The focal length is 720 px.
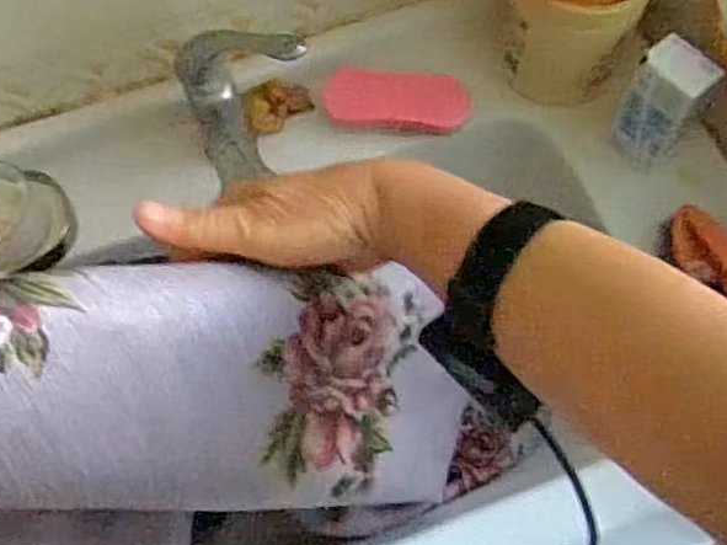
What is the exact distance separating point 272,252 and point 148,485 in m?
0.114

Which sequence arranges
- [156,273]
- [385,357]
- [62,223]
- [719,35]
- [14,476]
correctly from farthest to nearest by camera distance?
[62,223] > [719,35] > [385,357] > [156,273] > [14,476]

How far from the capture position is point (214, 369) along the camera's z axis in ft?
1.026

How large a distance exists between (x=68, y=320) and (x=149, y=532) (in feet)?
0.988

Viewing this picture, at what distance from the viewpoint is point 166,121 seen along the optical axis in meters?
0.664

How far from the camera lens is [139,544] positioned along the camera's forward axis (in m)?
0.500

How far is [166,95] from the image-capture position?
0.653 metres

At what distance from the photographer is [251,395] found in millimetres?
337

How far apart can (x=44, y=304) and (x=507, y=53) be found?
1.663 ft

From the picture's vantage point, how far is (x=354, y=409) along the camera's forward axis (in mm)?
426

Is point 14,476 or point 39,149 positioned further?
point 39,149

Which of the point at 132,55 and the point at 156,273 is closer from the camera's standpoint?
the point at 156,273

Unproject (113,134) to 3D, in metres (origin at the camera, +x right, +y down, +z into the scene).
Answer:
(-0.230, -0.127, 0.658)

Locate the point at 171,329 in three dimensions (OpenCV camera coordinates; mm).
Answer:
(-78, 23, 290)

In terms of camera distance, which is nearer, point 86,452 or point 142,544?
point 86,452

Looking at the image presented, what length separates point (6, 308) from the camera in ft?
0.777

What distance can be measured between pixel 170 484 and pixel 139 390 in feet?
0.181

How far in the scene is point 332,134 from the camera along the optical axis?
0.669 metres

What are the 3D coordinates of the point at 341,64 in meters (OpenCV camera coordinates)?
(-0.021, -0.194, 0.668)

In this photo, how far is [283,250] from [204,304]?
46 mm

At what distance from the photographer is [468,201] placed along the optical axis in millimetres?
311

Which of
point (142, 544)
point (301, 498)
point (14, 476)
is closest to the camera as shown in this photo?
point (14, 476)

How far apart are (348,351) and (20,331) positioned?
0.191 m
